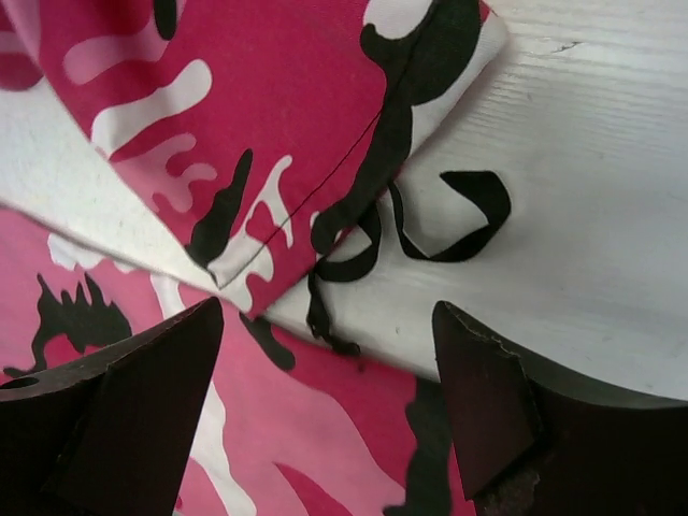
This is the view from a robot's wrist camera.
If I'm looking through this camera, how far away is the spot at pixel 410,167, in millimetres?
about 178 mm
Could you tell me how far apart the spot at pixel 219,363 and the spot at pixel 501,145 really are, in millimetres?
about 199 mm
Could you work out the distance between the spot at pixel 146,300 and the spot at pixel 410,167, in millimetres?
about 190 mm
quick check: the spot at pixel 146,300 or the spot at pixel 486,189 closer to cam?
the spot at pixel 486,189
